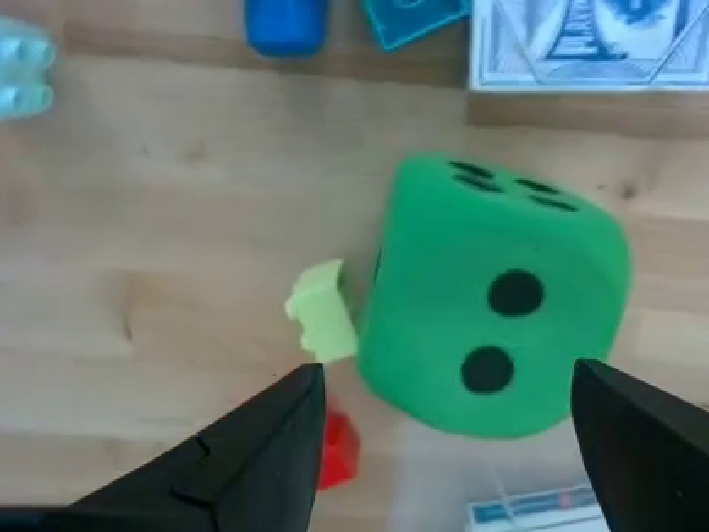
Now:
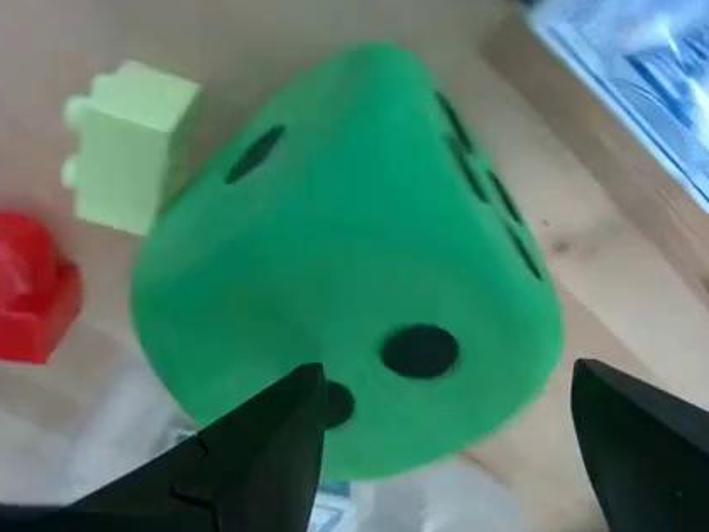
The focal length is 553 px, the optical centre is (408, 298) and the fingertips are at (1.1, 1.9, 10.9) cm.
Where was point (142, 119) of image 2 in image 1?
[320, 286]
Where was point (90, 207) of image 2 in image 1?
[323, 354]
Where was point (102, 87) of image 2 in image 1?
[296, 288]
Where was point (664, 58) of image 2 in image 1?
[564, 40]
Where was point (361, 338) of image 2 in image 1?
[475, 306]
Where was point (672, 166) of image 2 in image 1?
[634, 86]
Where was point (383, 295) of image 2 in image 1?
[466, 273]
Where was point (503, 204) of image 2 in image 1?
[531, 188]
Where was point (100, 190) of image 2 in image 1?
[322, 339]
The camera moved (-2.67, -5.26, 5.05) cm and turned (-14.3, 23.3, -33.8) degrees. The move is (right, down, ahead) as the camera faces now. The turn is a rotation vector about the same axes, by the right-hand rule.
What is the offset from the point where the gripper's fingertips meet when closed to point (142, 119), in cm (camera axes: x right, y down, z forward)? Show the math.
In image 1: (320, 286)
Lens distortion: small
Corrected for the turn = (320, 286) rotated by (14.3, -23.3, 33.8) degrees = (134, 4)
Parallax in y = 4 - 119 = -115 px
Pixels from centre = 4 - 298 = -294 px
Depth = (focal length * move down - pixels from centre * move ahead) / parallax = (553 * (-5.26) - (-294) * 5.05) / (-115) = (-2908.78 - (-1484.7)) / (-115) = -1424.08 / (-115) = 12.4 cm
Right of the camera = (x - centre x) * depth / focal length = (142 - 408) * 12.4 / 553 = -6.0 cm
Down from the camera = (y - centre y) * depth / focal length = (119 - 298) * 12.4 / 553 = -4.0 cm
Offset = (right, down, depth) - fingertips = (-6.0, -4.0, 12.4) - (1.1, 1.9, 10.9) = (-7.1, -5.9, 1.5) cm
Is that point where the fingertips would close? no
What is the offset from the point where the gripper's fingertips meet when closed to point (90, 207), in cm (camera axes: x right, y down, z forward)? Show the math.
In image 1: (323, 354)
Lens distortion: small
Corrected for the turn = (323, 354) rotated by (14.3, -23.3, 33.8) degrees = (94, 77)
Parallax in y = 77 - 207 = -130 px
Pixels from centre = 77 - 298 = -221 px
Depth = (focal length * move down - pixels from centre * move ahead) / parallax = (553 * (-5.26) - (-221) * 5.05) / (-130) = (-2908.78 - (-1116.05)) / (-130) = -1792.73 / (-130) = 13.8 cm
Right of the camera = (x - centre x) * depth / focal length = (90 - 408) * 13.8 / 553 = -7.9 cm
Down from the camera = (y - centre y) * depth / focal length = (207 - 298) * 13.8 / 553 = -2.3 cm
Offset = (right, down, depth) - fingertips = (-7.9, -2.3, 13.8) - (1.1, 1.9, 10.9) = (-9.0, -4.2, 2.9) cm
Is that point where the fingertips would close? no
